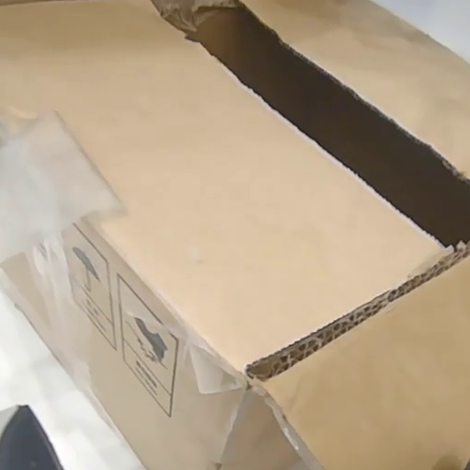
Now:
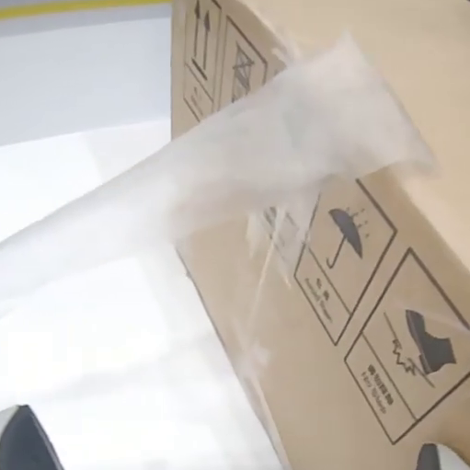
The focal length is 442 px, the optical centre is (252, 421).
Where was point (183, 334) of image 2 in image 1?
[28, 359]
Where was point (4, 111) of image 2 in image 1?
out of view
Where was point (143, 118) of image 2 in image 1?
out of view
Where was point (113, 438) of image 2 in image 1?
out of view
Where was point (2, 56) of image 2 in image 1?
out of view
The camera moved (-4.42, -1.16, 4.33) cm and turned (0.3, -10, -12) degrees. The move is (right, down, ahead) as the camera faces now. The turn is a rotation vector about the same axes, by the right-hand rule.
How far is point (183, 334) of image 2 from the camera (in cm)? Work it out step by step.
Match in image 1: (28, 359)
Lens distortion: too large to triangulate
Depth ≈ 26.8 cm
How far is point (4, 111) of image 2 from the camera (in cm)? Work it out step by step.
Match in image 1: out of view, so can't triangulate
Depth ≈ 124.6 cm
